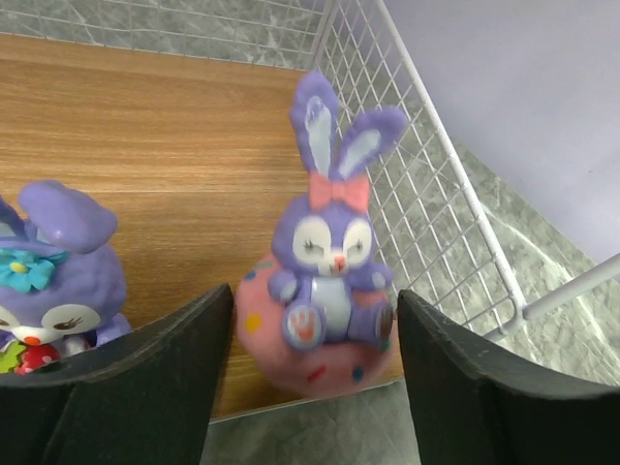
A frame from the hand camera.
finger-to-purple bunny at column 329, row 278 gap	0.02 m
